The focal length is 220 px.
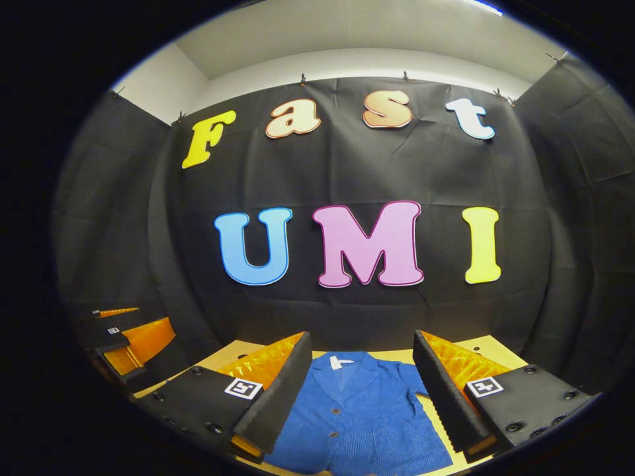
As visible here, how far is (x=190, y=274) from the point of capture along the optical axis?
81.6cm

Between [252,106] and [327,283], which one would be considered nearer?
[327,283]

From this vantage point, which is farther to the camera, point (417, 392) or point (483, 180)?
point (483, 180)

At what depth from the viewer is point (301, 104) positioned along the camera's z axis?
75.0cm

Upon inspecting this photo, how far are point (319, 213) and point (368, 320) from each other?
1.491ft

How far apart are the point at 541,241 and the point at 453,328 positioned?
1.880 feet

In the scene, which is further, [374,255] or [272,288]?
[272,288]

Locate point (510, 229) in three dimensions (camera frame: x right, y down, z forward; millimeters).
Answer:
(714, -46, 547)

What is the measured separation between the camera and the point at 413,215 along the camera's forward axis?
628 mm

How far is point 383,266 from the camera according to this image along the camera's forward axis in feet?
2.140

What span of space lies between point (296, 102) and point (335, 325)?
1.047 metres

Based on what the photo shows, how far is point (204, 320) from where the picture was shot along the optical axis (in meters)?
0.834

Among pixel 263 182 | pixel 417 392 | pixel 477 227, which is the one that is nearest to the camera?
pixel 417 392

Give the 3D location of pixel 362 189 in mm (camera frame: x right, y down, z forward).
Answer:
(146, -185, 676)

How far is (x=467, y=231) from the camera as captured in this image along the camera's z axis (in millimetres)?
590

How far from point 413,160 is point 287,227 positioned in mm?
517

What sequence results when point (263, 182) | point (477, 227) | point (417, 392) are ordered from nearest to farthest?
point (417, 392), point (477, 227), point (263, 182)

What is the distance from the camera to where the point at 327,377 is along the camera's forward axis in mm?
520

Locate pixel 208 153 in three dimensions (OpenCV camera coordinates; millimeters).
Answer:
(-511, -419, 791)

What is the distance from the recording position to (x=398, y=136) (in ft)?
2.174

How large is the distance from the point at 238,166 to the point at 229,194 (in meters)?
0.131

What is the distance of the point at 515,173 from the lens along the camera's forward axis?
1.790ft

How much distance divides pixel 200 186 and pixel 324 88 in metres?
0.722
